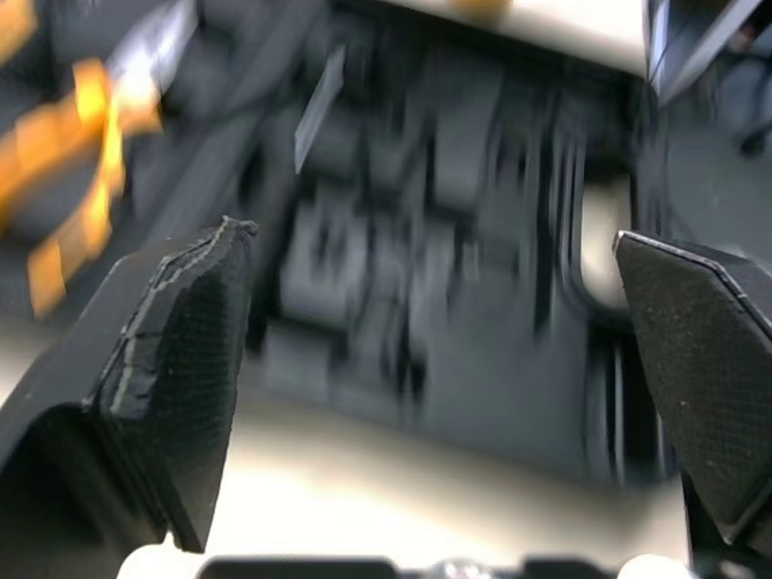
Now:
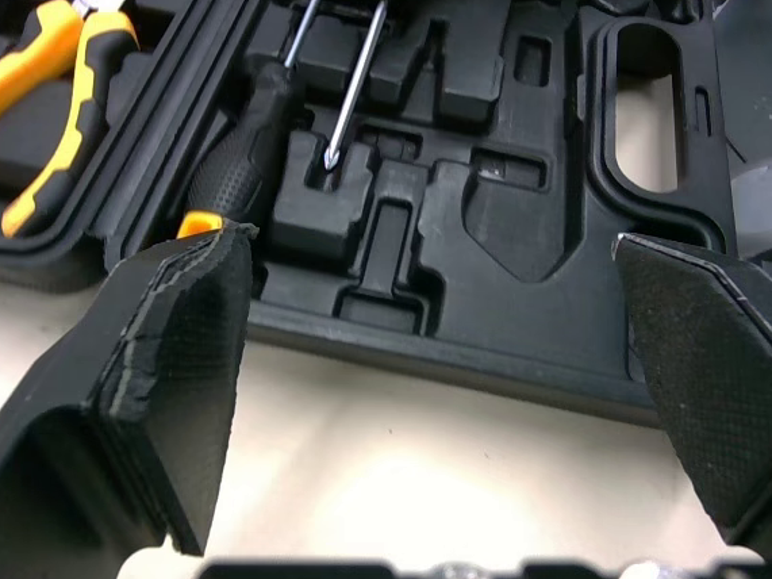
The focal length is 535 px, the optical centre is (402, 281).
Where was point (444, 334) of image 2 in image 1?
[427, 401]
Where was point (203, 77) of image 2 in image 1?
[227, 158]
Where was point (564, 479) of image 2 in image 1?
[525, 538]
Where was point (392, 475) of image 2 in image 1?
[373, 528]
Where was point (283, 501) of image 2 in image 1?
[271, 549]
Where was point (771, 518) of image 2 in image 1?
on the gripper
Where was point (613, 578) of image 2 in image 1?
on the gripper
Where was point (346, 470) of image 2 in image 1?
[331, 522]
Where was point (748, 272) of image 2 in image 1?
on the gripper
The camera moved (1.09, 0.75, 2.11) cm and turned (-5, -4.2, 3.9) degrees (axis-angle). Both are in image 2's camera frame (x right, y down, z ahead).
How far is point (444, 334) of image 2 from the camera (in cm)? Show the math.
Match in image 1: (427, 401)
Lens distortion: small
Corrected for the turn = (427, 401) rotated by (5, 4.2, -3.9) degrees = (472, 350)
Parallax in x = 472 - 444 = 28 px
Pixels from centre = 472 - 402 = 70 px
Depth = (focal length · move right - pixels from centre · move ahead) / parallax = (535 · 1.09 - 70 · 2.11) / 28 = (583.15 - 147.7) / 28 = 435.45 / 28 = 15.6 cm
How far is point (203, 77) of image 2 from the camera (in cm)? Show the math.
Match in image 1: (227, 158)
Lens distortion: small
Corrected for the turn = (227, 158) rotated by (5, 4.2, -3.9) degrees = (256, 122)
Parallax in x = 256 - 203 = 53 px
Pixels from centre = 256 - 402 = -146 px
Depth = (focal length · move right - pixels from centre · move ahead) / parallax = (535 · 1.09 - (-146) · 2.11) / 53 = (583.15 - (-308.06)) / 53 = 891.21 / 53 = 16.8 cm
